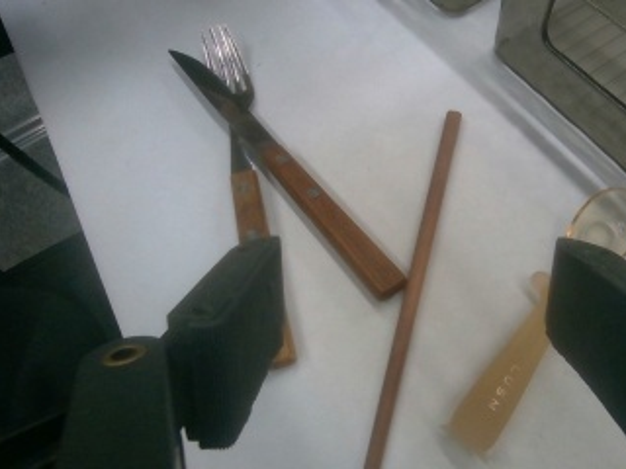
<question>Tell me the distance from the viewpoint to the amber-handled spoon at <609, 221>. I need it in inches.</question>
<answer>Roughly 7.8 in from the viewpoint.</answer>
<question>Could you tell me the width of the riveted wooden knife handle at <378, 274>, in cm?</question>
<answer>Looks like 1.5 cm.</answer>
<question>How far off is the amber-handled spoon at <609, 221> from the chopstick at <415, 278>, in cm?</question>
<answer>approx 9.5 cm</answer>
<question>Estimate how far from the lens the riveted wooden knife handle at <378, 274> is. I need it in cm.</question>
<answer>Close to 18.7 cm.</answer>
